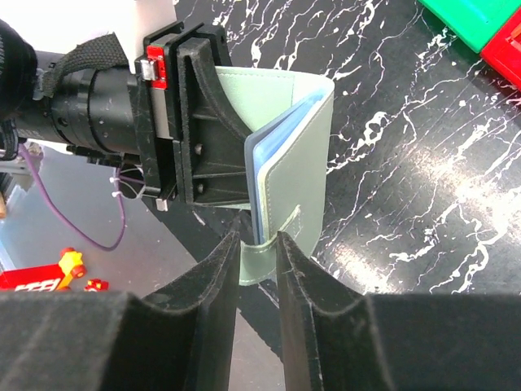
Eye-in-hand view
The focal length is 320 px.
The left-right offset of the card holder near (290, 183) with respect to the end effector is 1.6 cm to the right.
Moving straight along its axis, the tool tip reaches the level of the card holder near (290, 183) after 2.6 cm.
